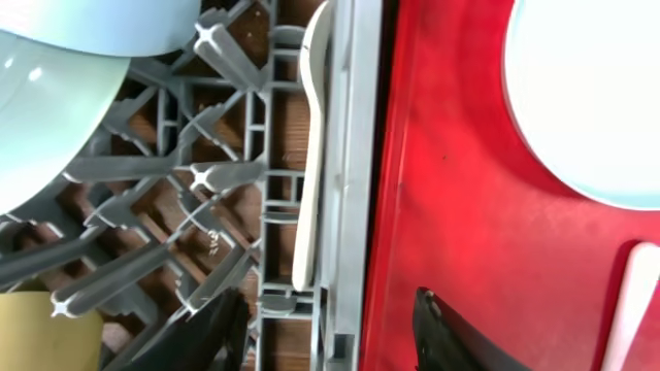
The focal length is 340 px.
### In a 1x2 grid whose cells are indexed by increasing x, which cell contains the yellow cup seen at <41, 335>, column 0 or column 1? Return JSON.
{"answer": "column 0"}

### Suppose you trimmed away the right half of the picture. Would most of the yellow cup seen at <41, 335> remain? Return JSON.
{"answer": "yes"}

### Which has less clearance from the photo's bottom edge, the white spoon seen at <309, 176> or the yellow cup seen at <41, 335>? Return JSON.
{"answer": "the yellow cup"}

